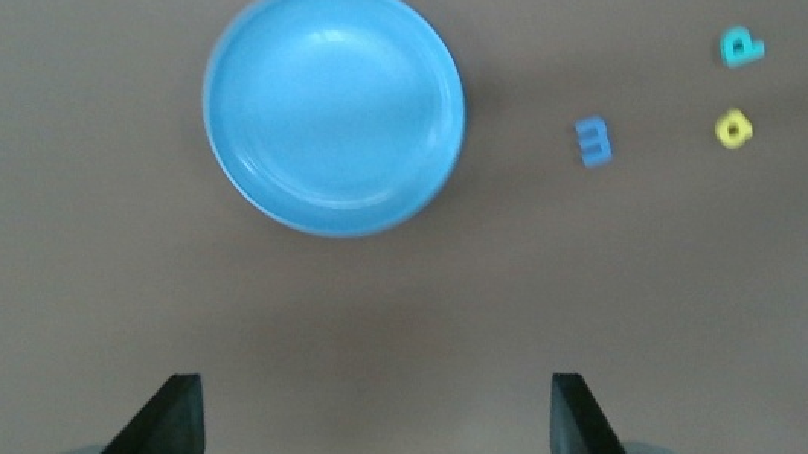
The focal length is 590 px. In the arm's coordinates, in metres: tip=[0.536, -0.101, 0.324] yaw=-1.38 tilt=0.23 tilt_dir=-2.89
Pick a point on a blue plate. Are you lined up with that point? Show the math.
Blue plate: at (336, 104)
Spot straight below the gripper: (396, 116)
Gap right in the image ≈ -0.048 m
Gap up in the image ≈ 0.011 m
Image right, in the arm's axes = (cos(yaw), sin(yaw)) = (cos(-1.38), sin(-1.38)) = (0.190, -0.982)
Image up, in the arm's axes = (-sin(yaw), cos(yaw)) = (0.982, 0.190)
Move = gap right · image right + gap up · image up = -0.048 · (0.190, -0.982) + 0.011 · (0.982, 0.190) = (0.002, 0.049) m
New position = tip + move = (0.536, -0.101) + (0.002, 0.049) = (0.538, -0.052) m
Distance to move = √(0.002² + 0.049²) = 0.049 m
Lined up (within 0.02 m)? 0.049 ≥ 0.02, so no
